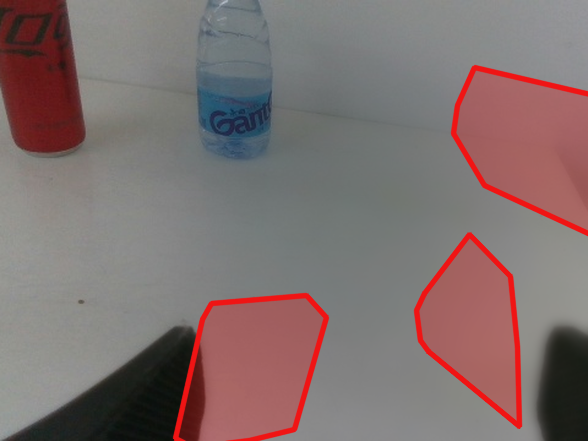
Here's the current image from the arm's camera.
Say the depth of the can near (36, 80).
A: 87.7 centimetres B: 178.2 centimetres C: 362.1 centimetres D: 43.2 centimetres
D
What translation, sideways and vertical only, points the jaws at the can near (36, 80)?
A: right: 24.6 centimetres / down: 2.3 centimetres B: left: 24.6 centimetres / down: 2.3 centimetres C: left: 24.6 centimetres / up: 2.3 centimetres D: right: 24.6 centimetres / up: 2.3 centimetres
C
